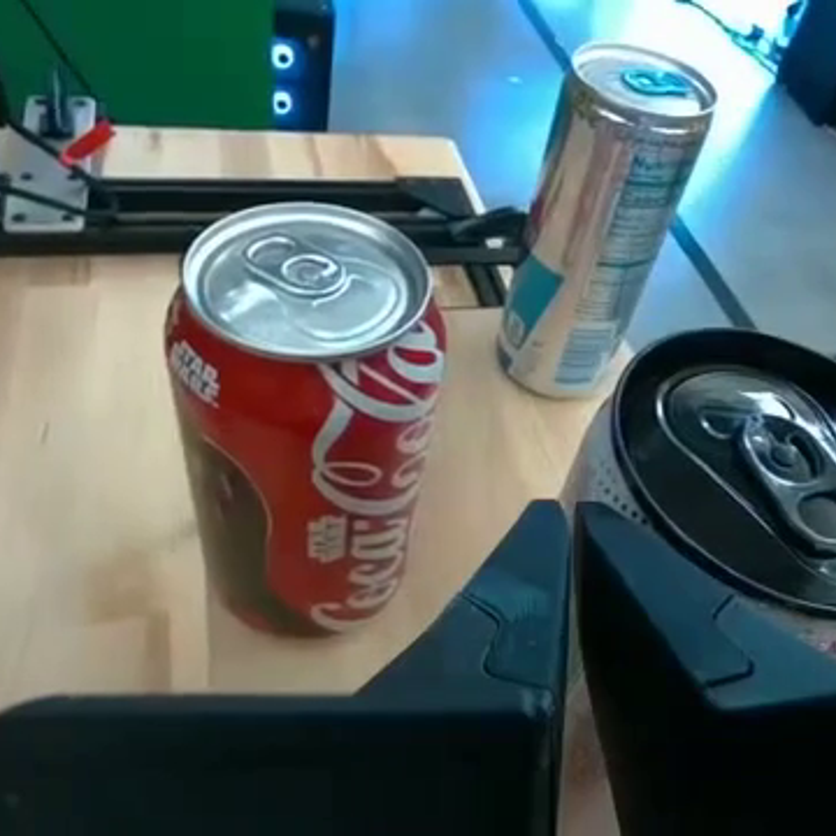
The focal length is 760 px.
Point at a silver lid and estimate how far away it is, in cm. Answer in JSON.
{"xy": [303, 275], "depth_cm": 17.0}
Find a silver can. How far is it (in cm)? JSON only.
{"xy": [635, 112], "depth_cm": 24.4}
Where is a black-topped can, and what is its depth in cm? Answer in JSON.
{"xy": [753, 451], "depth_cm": 11.3}
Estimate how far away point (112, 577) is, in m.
0.393
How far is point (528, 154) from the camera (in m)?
2.600
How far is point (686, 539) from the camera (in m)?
0.099
